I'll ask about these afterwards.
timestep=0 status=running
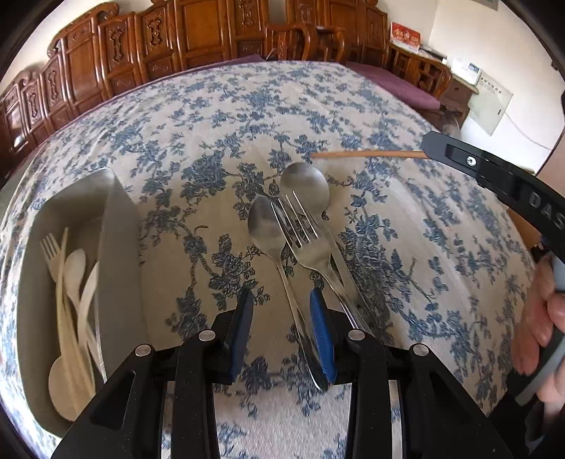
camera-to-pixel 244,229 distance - 6.6 inches
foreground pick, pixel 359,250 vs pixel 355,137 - Pixel 359,250
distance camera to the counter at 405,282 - 5.9 inches
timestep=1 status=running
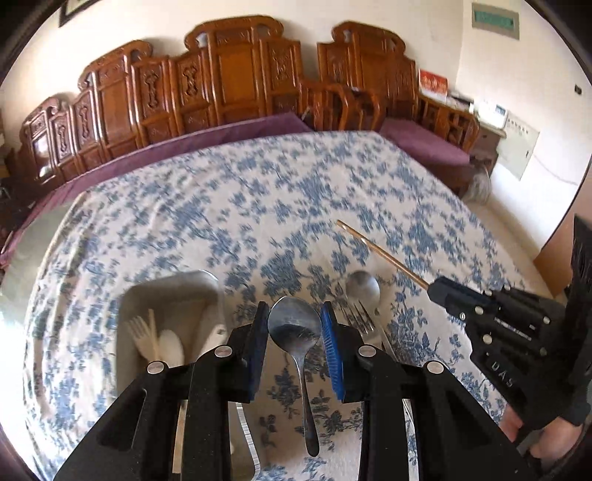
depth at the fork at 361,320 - 9.4 inches
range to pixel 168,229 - 13.1 inches
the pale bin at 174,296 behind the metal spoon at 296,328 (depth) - 4.2 inches
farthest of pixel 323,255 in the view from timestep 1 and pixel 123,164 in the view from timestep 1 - Pixel 123,164 in the view from timestep 1
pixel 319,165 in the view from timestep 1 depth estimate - 18.2 inches
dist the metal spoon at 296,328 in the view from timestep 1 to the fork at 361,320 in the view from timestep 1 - 5.5 inches
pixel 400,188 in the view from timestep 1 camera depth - 16.4 inches
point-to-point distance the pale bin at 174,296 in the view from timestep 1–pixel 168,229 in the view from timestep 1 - 6.1 inches
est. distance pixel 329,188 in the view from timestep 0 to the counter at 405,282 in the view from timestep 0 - 4.3 inches
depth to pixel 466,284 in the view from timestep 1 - 10.3 inches
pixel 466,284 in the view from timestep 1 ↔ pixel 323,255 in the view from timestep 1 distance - 8.8 inches
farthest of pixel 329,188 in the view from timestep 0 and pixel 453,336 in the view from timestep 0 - Pixel 329,188 in the view from timestep 0
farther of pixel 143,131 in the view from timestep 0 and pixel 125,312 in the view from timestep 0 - Pixel 143,131 in the view from timestep 0
